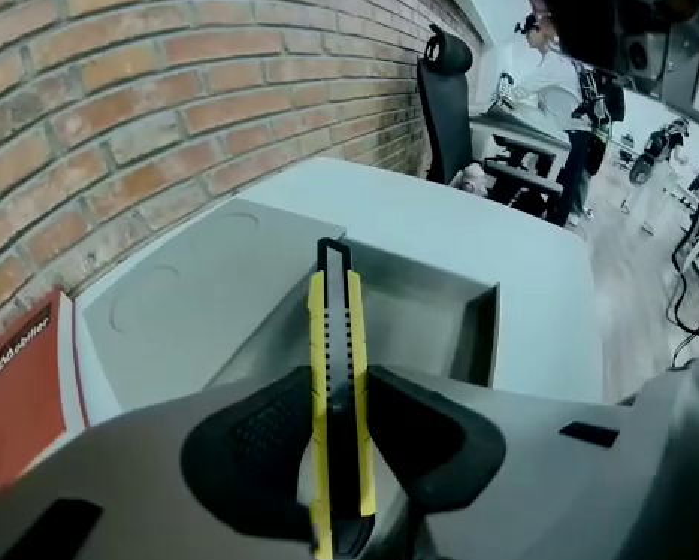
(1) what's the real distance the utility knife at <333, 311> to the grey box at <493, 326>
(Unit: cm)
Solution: About 13.2 centimetres apart.
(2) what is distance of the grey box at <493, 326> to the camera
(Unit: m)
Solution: About 0.160 metres from the camera.
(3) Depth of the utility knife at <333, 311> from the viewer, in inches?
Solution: It's about 4.2 inches away.
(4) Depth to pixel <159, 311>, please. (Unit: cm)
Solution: Estimated at 14.9 centimetres.
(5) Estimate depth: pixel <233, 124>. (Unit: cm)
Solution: That's 31.0 centimetres.
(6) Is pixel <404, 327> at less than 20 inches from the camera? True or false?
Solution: True.
